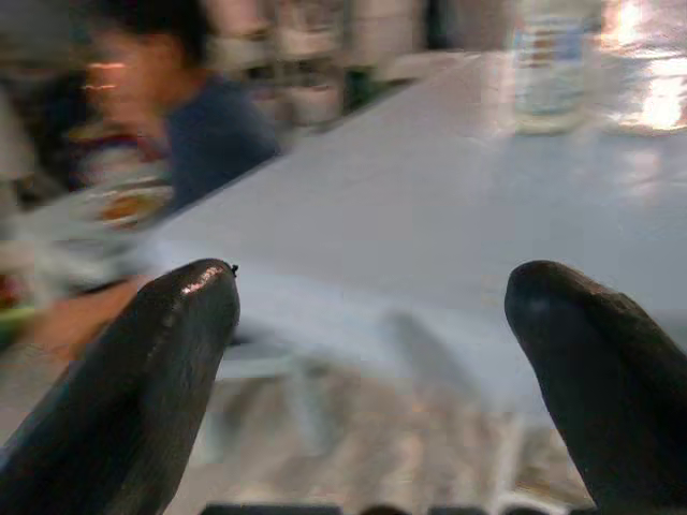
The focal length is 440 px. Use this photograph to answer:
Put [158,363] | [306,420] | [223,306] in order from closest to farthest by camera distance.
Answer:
[158,363] < [223,306] < [306,420]

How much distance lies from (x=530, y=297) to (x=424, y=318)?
0.093m

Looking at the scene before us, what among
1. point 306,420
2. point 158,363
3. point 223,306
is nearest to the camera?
point 158,363

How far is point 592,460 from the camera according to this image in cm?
7.5

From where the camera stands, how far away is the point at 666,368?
61mm

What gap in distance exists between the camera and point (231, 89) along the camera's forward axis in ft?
2.658

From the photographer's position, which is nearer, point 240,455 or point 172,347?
point 172,347

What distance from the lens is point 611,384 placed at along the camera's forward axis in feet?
0.220

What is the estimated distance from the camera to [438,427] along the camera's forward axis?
908 mm

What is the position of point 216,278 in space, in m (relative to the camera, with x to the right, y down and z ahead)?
(-0.027, 0.005, 0.090)

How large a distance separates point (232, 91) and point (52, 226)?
44.9cm

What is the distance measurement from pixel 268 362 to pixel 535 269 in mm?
696

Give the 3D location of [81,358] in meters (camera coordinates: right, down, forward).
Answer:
(-0.038, 0.015, 0.063)

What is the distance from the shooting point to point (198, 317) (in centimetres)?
7.8

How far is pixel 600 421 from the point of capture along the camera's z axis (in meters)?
0.071

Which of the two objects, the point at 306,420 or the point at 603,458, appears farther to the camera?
the point at 306,420

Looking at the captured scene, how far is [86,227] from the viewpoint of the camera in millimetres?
848

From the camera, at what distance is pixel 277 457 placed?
87.9cm

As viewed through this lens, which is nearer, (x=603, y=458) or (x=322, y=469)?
(x=603, y=458)

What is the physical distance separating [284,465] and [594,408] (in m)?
0.900

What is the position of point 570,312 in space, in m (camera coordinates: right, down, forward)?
(0.040, 0.010, 0.078)

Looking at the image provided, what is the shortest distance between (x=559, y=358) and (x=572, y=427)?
0.50 inches

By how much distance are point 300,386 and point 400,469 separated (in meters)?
0.273
